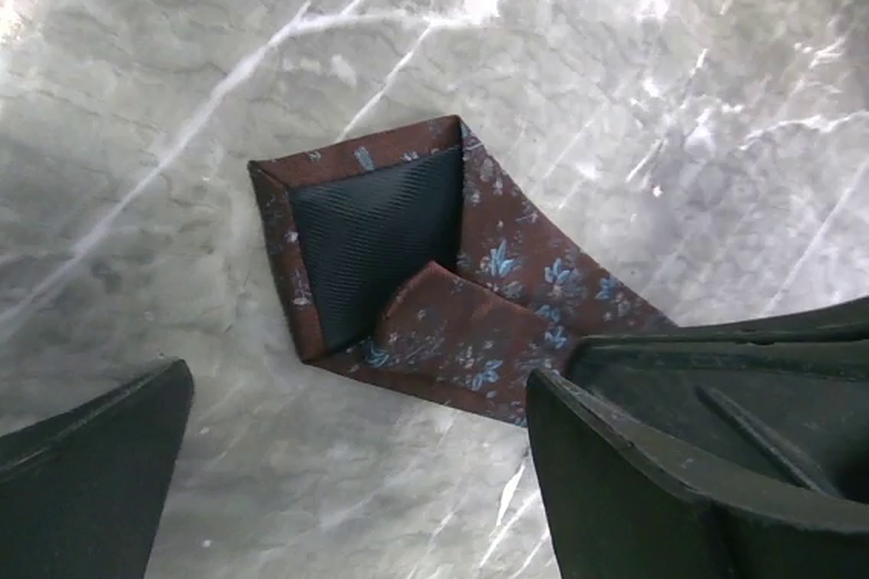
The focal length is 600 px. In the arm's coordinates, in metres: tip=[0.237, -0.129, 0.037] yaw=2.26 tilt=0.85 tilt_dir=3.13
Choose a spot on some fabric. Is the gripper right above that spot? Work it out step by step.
Fabric: at (452, 323)
Spot straight below the gripper: (303, 350)
Gap right in the image ≈ 0.047 m
Gap up in the image ≈ 0.002 m
Image right, in the arm's axes = (cos(yaw), sin(yaw)) = (cos(2.26), sin(2.26)) = (-0.636, 0.772)
Image up, in the arm's axes = (-sin(yaw), cos(yaw)) = (-0.772, -0.636)
Move = gap right × image right + gap up × image up = 0.047 × (-0.636, 0.772) + 0.002 × (-0.772, -0.636) = (-0.031, 0.035) m
Target = tip + move = (0.237, -0.129) + (-0.031, 0.035) = (0.206, -0.094) m
Distance to move = √((-0.031)² + 0.035²) = 0.047 m
Lined up (within 0.02 m)? 0.047 ≥ 0.02, so no
